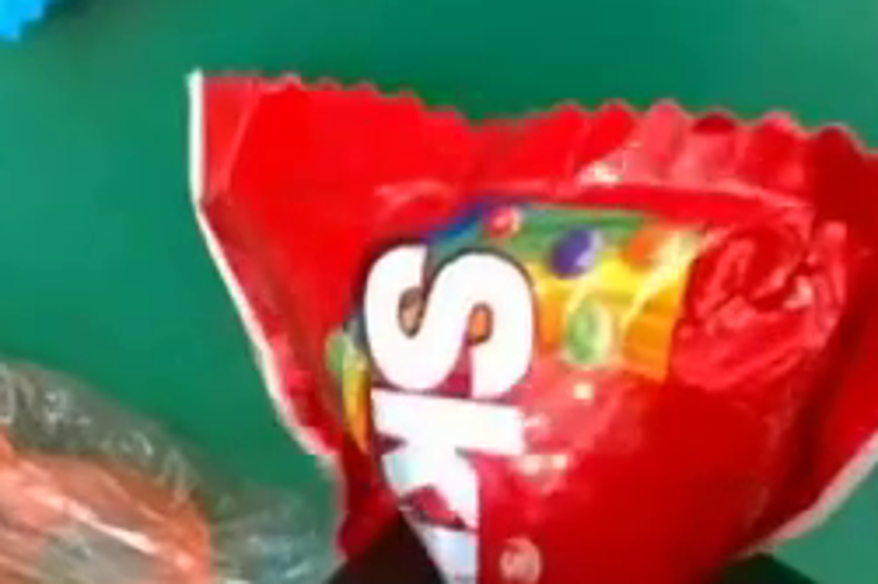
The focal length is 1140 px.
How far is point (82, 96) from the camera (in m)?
0.108
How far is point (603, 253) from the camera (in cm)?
7.7
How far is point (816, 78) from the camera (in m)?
0.099
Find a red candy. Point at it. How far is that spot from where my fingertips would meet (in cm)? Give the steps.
Where the fingertips would meet: pixel (533, 577), depth ≈ 10.9 cm
Red candy: pixel (603, 312), depth ≈ 7.8 cm
Forward = object depth - fingertip depth = 7.8 - 10.9 = -3.1 cm
Right of the fingertips ≈ 0.2 cm
Down from the fingertips ≈ -2.3 cm
Straight-line distance = √(forward² + right² + down²) = √((-3.1)² + 0.2² + (-2.3)²) = 3.9 cm
